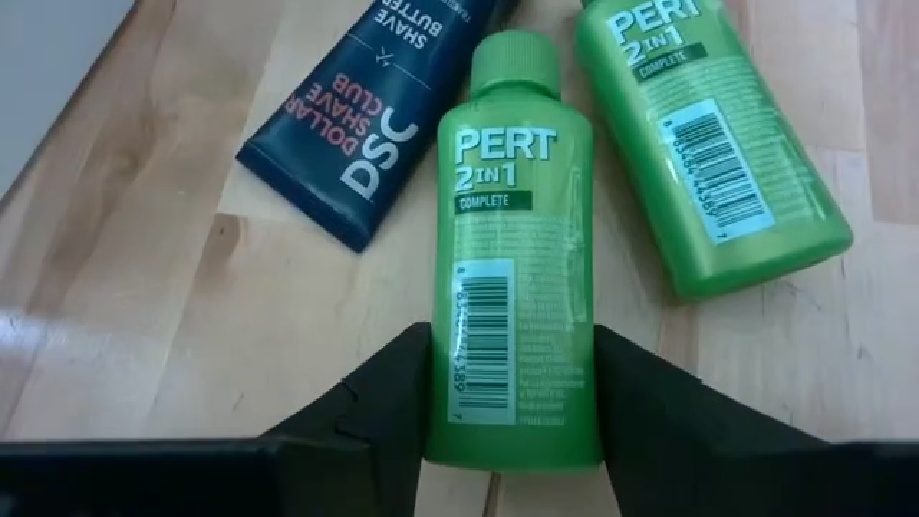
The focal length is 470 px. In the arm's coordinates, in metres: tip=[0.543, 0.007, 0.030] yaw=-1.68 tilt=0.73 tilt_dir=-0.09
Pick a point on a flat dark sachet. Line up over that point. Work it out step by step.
Flat dark sachet: pixel (366, 137)
Where the gripper would land: (506, 344)
Offset right in the picture: about -0.035 m
Offset up in the picture: about 0.053 m
Picture right, in the arm's axes = (cos(yaw), sin(yaw)) = (cos(-1.68), sin(-1.68)) = (-0.109, -0.994)
Picture up, in the arm's axes = (-sin(yaw), cos(yaw)) = (0.994, -0.109)
Move = offset right * picture right + offset up * picture up = -0.035 * (-0.109, -0.994) + 0.053 * (0.994, -0.109) = (0.056, 0.029) m
Target = tip + move = (0.543, 0.007) + (0.056, 0.029) = (0.599, 0.036) m
Length of the move = sqrt(0.056^2 + 0.029^2) = 0.063 m
Lined up before moving (within 0.02 m)? 0.063 >= 0.02, so no
